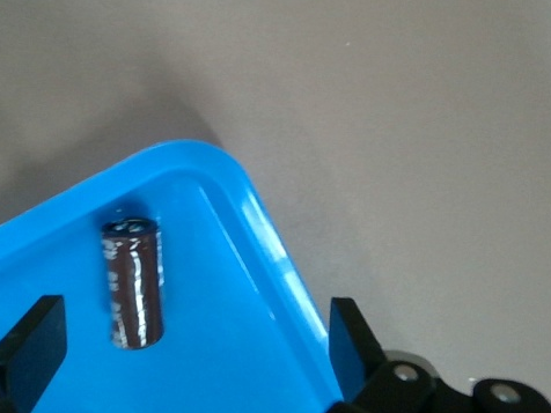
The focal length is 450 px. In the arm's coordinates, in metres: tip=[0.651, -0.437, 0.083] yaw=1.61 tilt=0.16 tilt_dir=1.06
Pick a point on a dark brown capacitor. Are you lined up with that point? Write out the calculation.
Dark brown capacitor: pixel (131, 240)
Spot straight below the gripper: (185, 238)
Error right in the picture ≈ -0.027 m
Error up in the picture ≈ 0.011 m
Picture right, in the arm's axes = (cos(yaw), sin(yaw)) = (cos(1.61), sin(1.61)) = (-0.039, 0.999)
Picture up, in the arm's axes = (-sin(yaw), cos(yaw)) = (-0.999, -0.039)
Move = error right · picture right + error up · picture up = -0.027 · (-0.039, 0.999) + 0.011 · (-0.999, -0.039) = (-0.010, -0.027) m
Goal = tip + move = (0.651, -0.437) + (-0.010, -0.027) = (0.641, -0.464) m
Length of the move = √((-0.010)² + (-0.027)²) = 0.029 m
Lined up (within 0.02 m)? 0.029 ≥ 0.02, so no
